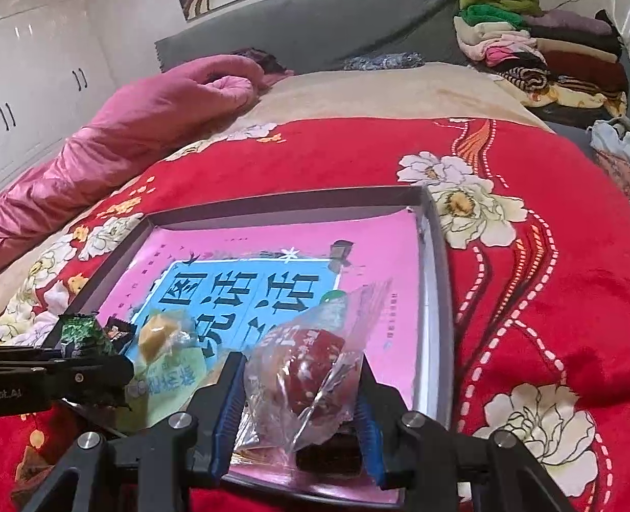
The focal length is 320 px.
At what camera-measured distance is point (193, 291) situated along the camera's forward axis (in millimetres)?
245

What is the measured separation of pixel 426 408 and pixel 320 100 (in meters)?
0.856

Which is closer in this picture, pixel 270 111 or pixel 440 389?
pixel 440 389

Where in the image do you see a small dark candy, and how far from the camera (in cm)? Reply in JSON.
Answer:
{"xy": [330, 454], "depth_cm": 10.8}

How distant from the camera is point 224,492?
109 mm

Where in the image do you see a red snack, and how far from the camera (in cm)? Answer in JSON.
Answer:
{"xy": [312, 371], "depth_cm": 9.8}

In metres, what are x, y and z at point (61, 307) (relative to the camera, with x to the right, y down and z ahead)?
(-0.294, 0.055, 0.273)

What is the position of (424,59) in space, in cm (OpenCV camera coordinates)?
(64.7, -115.6, 149.1)

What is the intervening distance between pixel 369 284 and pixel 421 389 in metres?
0.078

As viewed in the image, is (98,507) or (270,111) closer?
(98,507)

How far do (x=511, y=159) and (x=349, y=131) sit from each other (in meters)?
0.263

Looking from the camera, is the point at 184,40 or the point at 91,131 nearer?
the point at 91,131

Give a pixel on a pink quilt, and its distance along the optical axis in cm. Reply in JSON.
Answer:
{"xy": [138, 126], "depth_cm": 64.4}

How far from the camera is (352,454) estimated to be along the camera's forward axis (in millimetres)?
106

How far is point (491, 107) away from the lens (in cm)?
56.3

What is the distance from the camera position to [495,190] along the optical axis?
0.269 m

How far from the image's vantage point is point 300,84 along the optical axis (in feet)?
4.207

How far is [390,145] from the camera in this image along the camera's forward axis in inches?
16.23

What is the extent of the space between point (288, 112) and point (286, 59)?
129.3cm

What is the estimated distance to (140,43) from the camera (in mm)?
1910
